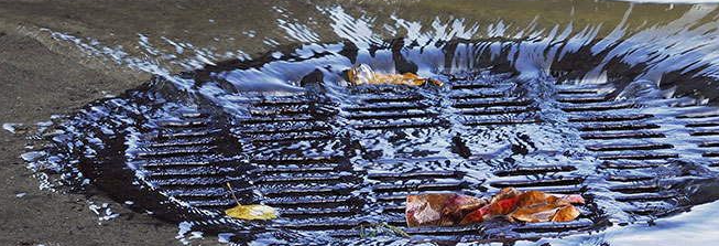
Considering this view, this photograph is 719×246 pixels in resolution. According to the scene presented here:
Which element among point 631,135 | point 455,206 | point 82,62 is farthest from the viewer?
point 82,62

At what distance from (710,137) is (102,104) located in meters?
1.69

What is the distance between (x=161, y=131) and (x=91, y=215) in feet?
1.88

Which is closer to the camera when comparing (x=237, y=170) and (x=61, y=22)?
(x=237, y=170)

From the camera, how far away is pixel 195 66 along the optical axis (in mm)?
3297

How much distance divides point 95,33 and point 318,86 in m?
0.83

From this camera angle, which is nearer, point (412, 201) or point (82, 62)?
point (412, 201)

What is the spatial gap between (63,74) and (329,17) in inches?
38.6

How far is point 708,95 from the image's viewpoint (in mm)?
2969

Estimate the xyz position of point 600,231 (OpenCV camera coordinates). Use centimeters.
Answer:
(50, 22, 214)

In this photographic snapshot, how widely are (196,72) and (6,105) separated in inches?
22.4

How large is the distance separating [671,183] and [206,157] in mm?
1164

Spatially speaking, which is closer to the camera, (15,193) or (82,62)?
(15,193)

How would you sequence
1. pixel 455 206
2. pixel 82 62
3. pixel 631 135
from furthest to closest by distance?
pixel 82 62
pixel 631 135
pixel 455 206

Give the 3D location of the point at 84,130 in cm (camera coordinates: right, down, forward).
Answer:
(-73, 2, 283)

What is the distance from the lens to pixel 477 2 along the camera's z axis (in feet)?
12.4

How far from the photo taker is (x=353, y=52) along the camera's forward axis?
3.43m

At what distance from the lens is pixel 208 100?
3090 millimetres

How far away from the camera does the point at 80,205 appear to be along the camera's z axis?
7.81 feet

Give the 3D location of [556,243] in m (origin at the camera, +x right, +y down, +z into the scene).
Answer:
(0.40, 0.24, 2.09)

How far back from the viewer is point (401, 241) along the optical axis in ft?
7.10

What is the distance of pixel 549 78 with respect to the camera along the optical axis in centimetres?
324

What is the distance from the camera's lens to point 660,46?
3.30 m
